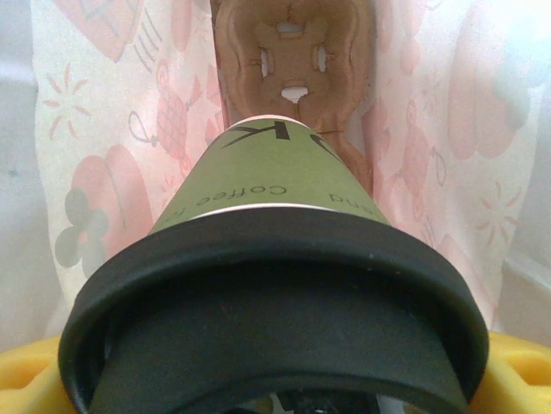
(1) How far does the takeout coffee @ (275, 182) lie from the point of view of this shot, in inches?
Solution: 2.9
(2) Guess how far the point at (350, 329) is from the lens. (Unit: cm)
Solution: 4.9
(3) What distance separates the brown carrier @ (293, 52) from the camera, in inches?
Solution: 9.7
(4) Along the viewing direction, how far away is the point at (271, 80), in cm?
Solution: 25.3
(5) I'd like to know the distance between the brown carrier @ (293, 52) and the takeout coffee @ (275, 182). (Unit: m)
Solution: 0.205
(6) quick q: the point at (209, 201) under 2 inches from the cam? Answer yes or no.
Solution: No
